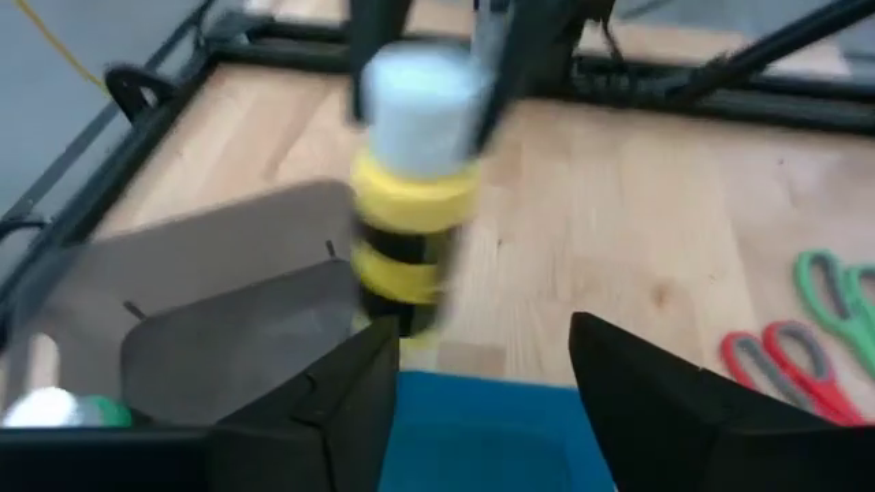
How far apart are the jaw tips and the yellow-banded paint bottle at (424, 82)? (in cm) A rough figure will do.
6
